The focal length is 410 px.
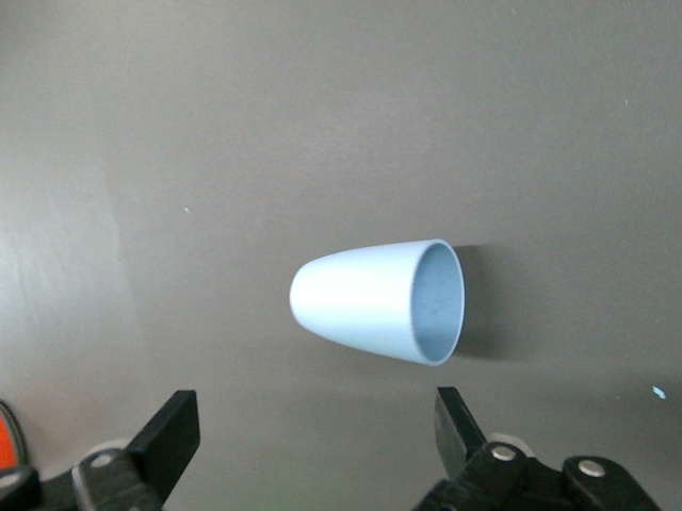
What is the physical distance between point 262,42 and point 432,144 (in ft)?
0.584

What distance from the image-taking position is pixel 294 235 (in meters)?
0.357

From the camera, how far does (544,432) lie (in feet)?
0.880

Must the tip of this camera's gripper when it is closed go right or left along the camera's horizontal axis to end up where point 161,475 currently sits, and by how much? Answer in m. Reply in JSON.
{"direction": "left", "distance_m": 0.044}

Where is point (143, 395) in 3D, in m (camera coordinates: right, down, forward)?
(-0.256, 0.173, 0.523)

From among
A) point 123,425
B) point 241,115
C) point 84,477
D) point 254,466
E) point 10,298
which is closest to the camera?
point 84,477

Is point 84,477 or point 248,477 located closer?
point 84,477

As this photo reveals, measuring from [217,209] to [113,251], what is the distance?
0.202 m

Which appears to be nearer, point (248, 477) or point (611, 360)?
point (611, 360)

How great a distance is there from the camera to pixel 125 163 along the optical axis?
0.474 metres

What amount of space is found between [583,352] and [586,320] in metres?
0.020

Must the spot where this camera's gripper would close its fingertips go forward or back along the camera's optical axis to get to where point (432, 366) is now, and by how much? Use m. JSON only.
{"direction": "forward", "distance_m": 0.141}

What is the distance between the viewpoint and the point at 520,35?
244 millimetres

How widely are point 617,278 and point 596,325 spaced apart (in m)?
0.031

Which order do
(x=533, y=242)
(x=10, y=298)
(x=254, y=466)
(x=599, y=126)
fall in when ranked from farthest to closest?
1. (x=10, y=298)
2. (x=254, y=466)
3. (x=533, y=242)
4. (x=599, y=126)

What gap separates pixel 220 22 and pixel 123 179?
0.219 m

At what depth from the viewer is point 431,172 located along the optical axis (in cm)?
28.5

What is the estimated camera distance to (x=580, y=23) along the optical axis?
228 millimetres

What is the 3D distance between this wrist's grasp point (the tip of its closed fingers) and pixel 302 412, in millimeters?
232

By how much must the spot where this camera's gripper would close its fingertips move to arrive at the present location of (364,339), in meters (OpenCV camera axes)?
(0.023, -0.015, 0.085)

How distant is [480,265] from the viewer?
27.6cm

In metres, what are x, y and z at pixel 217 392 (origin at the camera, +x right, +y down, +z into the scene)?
(-0.136, 0.142, 0.442)

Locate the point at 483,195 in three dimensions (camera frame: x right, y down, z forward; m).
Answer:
(0.091, -0.042, 0.269)

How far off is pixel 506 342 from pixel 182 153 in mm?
349

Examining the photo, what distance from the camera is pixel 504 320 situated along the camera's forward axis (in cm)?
27.2

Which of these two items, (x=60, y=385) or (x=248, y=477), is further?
(x=60, y=385)

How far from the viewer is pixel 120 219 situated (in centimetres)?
49.4
